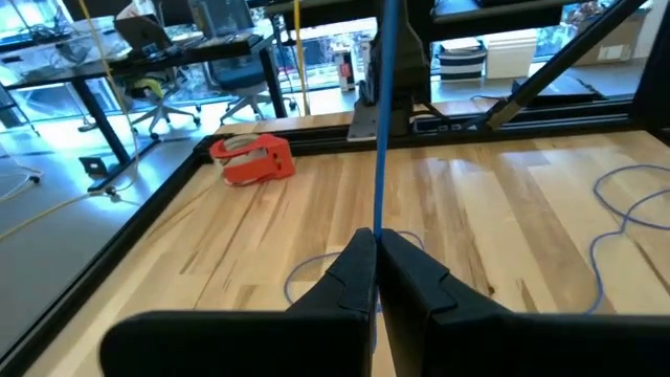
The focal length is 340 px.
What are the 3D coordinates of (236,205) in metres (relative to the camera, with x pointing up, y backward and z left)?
(-0.021, -0.501, 0.151)

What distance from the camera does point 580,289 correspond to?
301 millimetres

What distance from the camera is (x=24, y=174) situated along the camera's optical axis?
2890 mm

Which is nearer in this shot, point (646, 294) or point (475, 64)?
point (646, 294)

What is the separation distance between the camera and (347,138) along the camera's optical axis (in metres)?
0.58

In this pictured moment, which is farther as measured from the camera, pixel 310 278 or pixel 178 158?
pixel 178 158

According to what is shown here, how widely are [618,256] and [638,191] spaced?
0.400 ft

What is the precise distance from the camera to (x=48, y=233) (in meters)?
2.08

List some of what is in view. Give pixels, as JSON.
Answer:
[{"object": "cord", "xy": [377, 222]}]

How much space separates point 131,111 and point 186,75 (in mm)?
628

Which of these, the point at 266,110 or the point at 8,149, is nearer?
the point at 266,110

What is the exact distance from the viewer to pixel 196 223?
0.48 meters

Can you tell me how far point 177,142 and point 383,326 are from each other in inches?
122.47

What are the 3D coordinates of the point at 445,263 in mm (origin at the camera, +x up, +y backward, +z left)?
(-74, -352, -112)

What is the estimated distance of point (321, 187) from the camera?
0.51m

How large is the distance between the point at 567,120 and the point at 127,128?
3471 mm

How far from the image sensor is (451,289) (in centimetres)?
6.6

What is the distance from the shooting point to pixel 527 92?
0.50 metres
